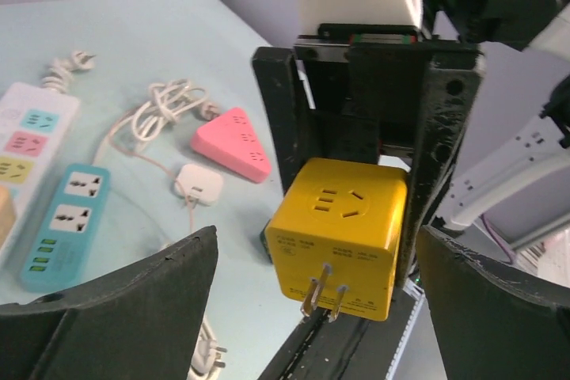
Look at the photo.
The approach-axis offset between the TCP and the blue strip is 136 millimetres.
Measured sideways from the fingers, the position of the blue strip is 289 millimetres to the left.
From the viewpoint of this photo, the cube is 149 millimetres away.
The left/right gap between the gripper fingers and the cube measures 11 millimetres to the right.
